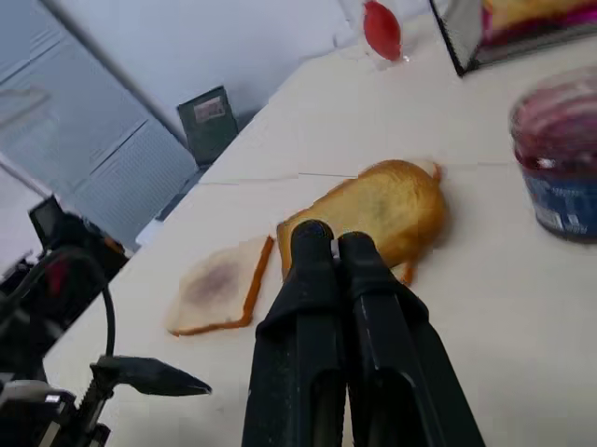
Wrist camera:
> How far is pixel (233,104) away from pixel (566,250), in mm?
1079 mm
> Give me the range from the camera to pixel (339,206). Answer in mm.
314 mm
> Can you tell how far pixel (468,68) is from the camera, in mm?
397 mm
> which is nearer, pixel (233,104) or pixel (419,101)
pixel (419,101)
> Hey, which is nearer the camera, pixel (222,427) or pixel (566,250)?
pixel (566,250)
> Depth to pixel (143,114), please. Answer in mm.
1449 mm
